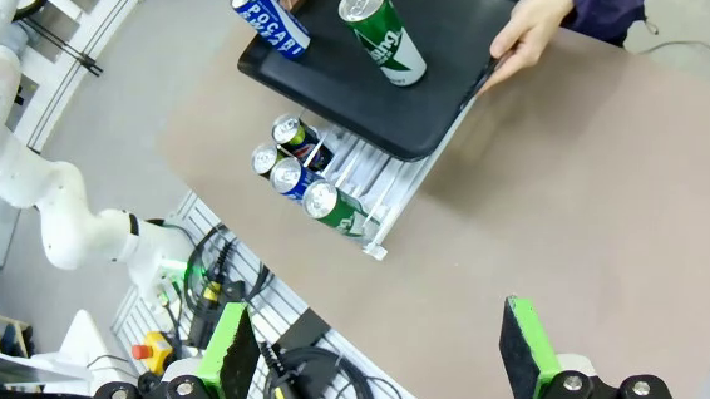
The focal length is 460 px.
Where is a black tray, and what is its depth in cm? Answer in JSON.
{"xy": [453, 4], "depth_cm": 59.3}
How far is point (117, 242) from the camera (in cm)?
83.9
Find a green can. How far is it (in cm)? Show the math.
Pixel: (366, 8)
Edges: (365, 48), (402, 23)
Apparent size = sqrt((402 - 365)**2 + (48 - 23)**2) = 45 px
True size ~ 5.0 cm
Distance = focal length * true size / apparent size = 460 * 5.0 / 45 = 51.1 cm
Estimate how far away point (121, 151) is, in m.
2.809
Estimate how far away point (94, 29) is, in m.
3.587
